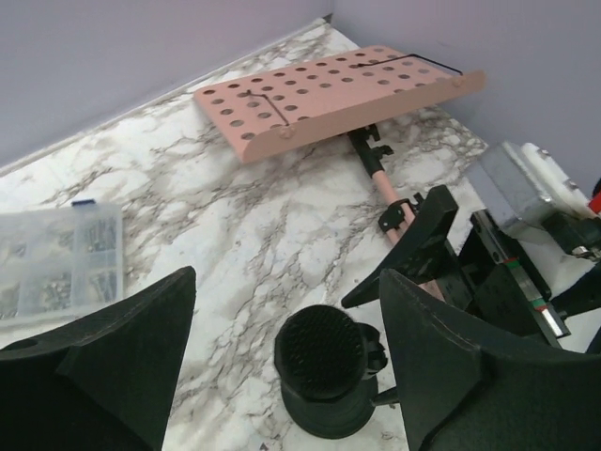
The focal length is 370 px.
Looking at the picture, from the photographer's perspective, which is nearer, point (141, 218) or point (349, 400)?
point (349, 400)

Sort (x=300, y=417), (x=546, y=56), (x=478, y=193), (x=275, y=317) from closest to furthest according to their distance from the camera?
1. (x=478, y=193)
2. (x=300, y=417)
3. (x=275, y=317)
4. (x=546, y=56)

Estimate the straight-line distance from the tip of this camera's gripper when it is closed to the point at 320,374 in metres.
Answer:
0.05

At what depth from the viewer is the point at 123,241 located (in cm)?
48.0

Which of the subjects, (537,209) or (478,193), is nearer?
(537,209)

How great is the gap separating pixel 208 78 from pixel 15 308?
17.98 inches

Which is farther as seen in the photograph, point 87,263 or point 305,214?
point 305,214

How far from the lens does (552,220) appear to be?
0.15 metres

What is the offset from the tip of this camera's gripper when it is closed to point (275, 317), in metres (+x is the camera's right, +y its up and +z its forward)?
(-0.028, -0.089, 0.309)

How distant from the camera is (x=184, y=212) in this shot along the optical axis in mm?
511

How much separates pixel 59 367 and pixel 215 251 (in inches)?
16.94

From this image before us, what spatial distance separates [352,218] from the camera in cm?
54.1

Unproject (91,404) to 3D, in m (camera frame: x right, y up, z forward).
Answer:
(-0.044, -0.036, 0.076)

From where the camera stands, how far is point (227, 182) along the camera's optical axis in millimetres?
544

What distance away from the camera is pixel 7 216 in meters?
0.43

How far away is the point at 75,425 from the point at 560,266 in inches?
8.11

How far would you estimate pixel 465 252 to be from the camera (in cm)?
24.6

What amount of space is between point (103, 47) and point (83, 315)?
363 mm

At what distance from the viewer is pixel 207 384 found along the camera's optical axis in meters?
0.41

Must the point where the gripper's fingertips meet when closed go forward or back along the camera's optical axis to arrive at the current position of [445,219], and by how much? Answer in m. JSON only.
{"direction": "forward", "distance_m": 0.073}

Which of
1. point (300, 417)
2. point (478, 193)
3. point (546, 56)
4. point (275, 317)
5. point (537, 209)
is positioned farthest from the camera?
point (546, 56)

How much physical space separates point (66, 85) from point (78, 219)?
0.666ft

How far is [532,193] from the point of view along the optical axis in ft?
0.49

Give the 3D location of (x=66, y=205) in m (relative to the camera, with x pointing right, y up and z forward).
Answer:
(-0.322, 0.034, 0.495)

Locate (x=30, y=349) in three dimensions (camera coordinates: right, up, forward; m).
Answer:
(-0.052, -0.023, 0.070)

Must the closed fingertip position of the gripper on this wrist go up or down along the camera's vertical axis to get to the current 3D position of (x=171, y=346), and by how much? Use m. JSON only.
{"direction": "down", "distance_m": 0.019}

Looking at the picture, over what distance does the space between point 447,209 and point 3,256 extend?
0.47m
